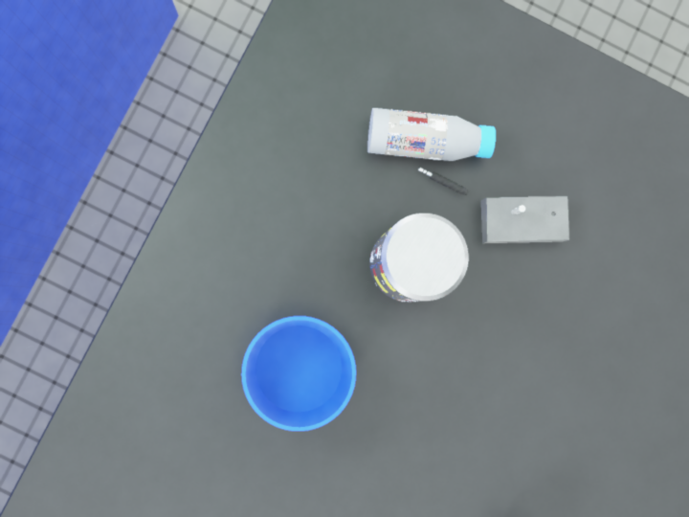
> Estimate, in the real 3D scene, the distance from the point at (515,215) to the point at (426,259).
144mm
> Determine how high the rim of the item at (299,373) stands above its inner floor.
53mm
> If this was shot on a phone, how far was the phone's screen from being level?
5 degrees
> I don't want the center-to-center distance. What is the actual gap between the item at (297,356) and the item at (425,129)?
168mm
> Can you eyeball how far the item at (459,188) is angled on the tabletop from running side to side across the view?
26 degrees
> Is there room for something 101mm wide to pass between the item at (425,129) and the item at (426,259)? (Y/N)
N
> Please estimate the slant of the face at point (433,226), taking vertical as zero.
90 degrees
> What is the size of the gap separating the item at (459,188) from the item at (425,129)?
11mm
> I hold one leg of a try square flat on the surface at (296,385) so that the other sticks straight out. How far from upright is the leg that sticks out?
0 degrees
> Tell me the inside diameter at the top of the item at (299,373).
94mm
